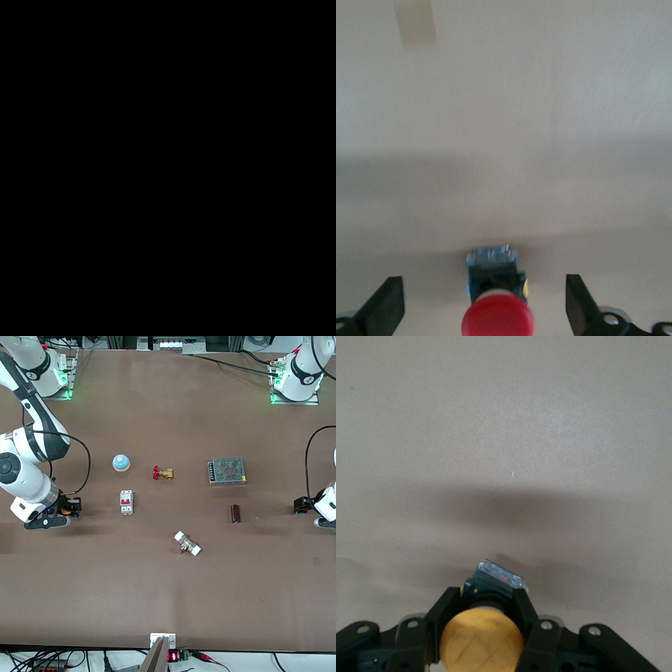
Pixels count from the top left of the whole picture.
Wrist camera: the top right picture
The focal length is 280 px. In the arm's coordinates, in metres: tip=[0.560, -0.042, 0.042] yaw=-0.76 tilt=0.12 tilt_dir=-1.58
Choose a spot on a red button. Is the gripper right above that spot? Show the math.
Red button: at (498, 325)
Going straight down, the gripper lands at: (486, 282)
Gap right in the image ≈ 0.005 m
Gap up in the image ≈ -0.010 m
Image right, in the arm's axes = (cos(yaw), sin(yaw)) = (cos(-0.76), sin(-0.76)) = (0.725, -0.689)
Image up, in the arm's axes = (-sin(yaw), cos(yaw)) = (0.689, 0.725)
Move = gap right × image right + gap up × image up = 0.005 × (0.725, -0.689) + (-0.010) × (0.689, 0.725) = (-0.003, -0.011) m
New position = tip + move = (0.560, -0.042) + (-0.003, -0.011) = (0.557, -0.053) m
Distance to move = √((-0.003)² + (-0.011)²) = 0.011 m
Lined up (within 0.02 m)? 0.011 < 0.02, so yes
